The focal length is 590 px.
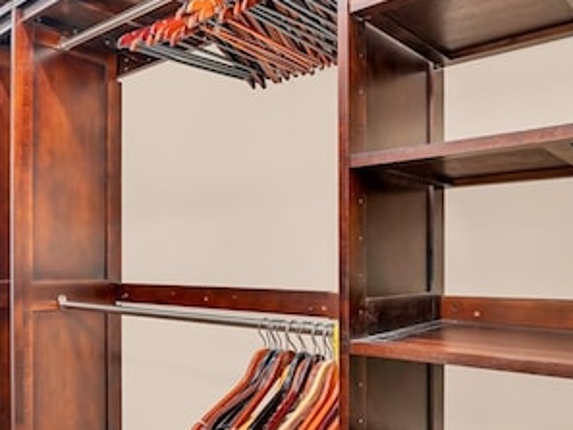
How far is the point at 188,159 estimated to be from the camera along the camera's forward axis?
213 centimetres

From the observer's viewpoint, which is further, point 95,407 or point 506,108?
point 95,407

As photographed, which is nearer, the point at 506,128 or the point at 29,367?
the point at 506,128

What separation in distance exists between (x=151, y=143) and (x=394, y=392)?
140 cm

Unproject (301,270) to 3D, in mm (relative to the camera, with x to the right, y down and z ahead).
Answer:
(43, 173, 1780)

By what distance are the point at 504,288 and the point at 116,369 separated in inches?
60.1

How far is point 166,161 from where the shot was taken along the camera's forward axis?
2196 mm

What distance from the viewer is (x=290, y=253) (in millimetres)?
1815

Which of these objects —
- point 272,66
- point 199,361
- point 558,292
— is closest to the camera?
point 558,292

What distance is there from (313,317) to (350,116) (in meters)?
0.75

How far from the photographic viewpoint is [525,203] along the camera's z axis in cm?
140

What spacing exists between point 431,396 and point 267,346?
504 millimetres

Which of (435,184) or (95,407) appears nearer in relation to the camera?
(435,184)

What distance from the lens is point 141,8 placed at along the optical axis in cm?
176

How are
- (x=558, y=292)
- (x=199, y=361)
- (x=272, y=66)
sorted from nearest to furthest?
1. (x=558, y=292)
2. (x=272, y=66)
3. (x=199, y=361)

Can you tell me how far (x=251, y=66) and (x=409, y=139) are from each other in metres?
0.53

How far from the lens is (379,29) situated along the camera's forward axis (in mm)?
1287

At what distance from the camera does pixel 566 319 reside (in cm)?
131

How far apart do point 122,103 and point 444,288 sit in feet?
4.87

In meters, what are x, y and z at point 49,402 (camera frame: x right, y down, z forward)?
(-0.86, 0.68, 2.03)

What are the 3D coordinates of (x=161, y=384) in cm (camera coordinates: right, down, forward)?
(-48, 64, 215)

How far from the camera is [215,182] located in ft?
6.69

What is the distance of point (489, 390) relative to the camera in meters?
1.39
